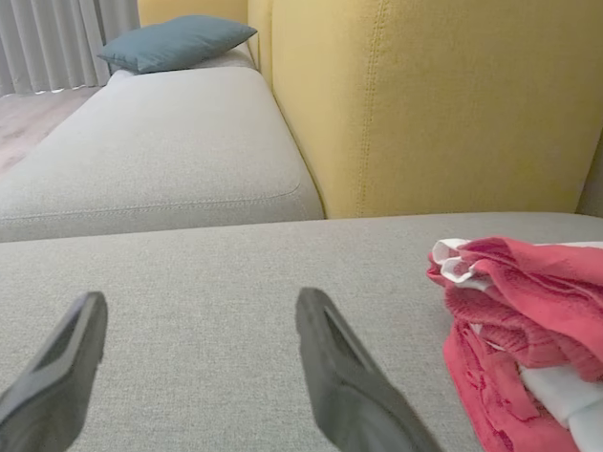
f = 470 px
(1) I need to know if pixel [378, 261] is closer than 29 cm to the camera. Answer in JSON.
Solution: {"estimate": false}
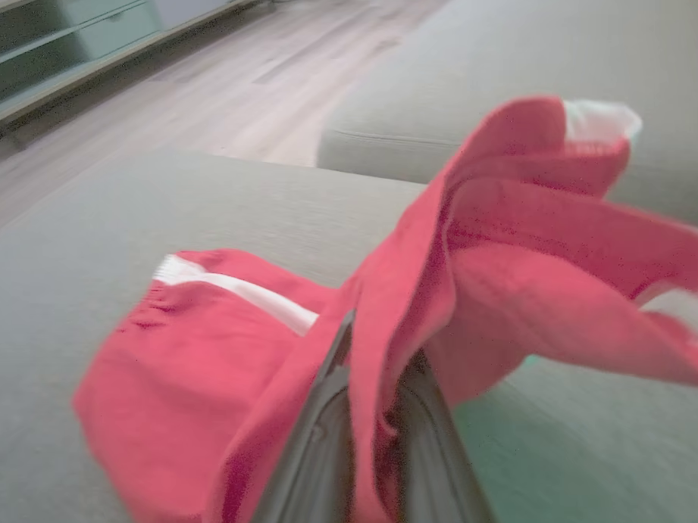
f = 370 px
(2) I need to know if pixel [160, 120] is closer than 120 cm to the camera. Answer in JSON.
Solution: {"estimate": false}
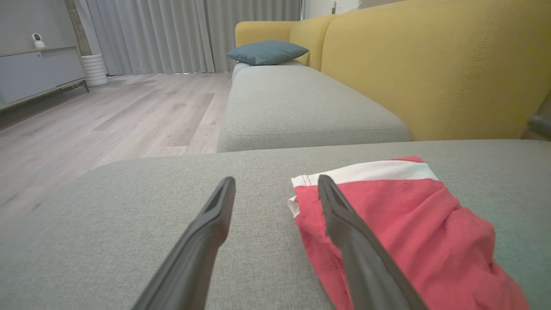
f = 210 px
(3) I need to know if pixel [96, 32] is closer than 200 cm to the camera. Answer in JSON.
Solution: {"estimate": false}
